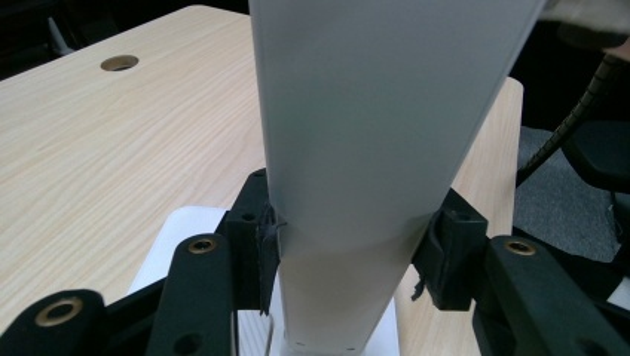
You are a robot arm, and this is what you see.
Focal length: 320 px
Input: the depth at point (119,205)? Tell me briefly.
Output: Close to 27.2 centimeters.
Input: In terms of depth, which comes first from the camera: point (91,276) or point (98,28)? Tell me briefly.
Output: It's point (91,276).
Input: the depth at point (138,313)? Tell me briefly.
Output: Close to 6.6 centimeters.
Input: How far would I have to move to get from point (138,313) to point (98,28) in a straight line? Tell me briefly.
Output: ~240.8 centimeters
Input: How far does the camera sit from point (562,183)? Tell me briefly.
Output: Close to 118.2 centimeters.
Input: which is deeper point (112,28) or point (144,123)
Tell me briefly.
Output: Point (112,28), by depth.
